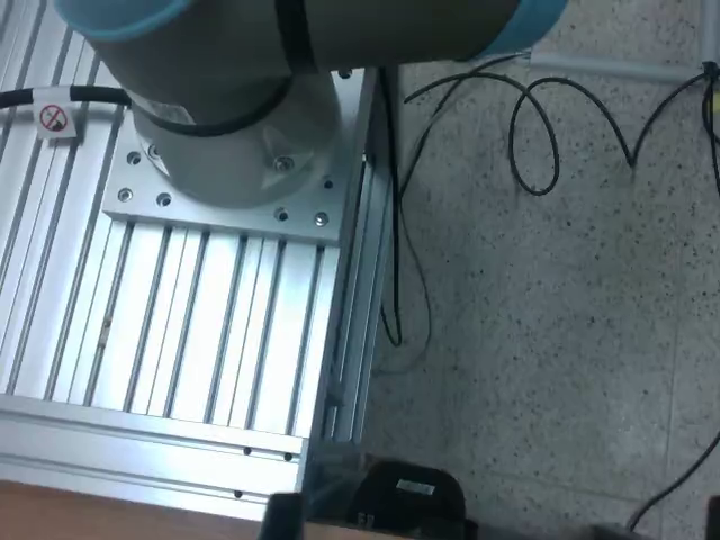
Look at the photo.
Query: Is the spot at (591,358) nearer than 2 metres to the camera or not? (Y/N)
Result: Y.
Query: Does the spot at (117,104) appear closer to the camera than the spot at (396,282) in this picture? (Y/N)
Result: Y.
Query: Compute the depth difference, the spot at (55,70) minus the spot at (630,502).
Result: -0.66 metres.
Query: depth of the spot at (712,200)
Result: 1.40 metres.
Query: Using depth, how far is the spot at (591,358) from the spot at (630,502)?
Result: 0.27 metres.
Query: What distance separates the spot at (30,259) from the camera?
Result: 0.55 metres.
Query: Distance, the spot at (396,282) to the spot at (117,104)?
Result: 0.83 metres.
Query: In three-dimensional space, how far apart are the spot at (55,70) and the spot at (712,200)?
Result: 1.26 metres.
